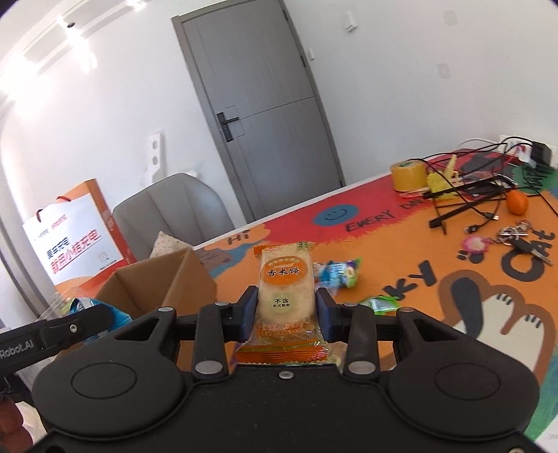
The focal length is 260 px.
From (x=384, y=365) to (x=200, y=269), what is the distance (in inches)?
9.66

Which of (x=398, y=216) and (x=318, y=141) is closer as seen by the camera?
(x=398, y=216)

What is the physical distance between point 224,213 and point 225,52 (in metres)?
1.39

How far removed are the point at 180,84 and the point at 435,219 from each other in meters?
1.92

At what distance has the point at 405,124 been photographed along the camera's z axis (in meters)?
1.00

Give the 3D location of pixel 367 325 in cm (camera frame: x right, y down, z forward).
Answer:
(2.7, 3.2, 8.0)

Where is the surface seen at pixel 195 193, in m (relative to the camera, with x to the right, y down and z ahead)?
(-0.367, -0.145, 1.002)

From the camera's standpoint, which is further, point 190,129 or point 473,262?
point 190,129

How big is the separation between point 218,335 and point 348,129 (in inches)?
68.98

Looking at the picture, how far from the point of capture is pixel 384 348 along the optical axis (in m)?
0.20

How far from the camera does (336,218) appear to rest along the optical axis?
503 millimetres

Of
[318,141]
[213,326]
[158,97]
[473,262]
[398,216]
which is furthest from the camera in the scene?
[318,141]

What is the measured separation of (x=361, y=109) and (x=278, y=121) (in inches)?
28.81

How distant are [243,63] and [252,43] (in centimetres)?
19.5

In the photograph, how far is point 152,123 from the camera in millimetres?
1648

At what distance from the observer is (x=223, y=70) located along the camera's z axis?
1.62 metres

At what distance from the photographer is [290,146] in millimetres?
1936

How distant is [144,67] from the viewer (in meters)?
1.47

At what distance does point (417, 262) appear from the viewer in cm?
30.9

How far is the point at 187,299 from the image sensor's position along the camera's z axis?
0.27 metres

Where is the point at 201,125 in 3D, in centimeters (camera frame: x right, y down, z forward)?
(-62.6, -77.1, 174.1)

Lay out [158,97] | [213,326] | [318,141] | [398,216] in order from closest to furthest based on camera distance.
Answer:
1. [213,326]
2. [398,216]
3. [158,97]
4. [318,141]
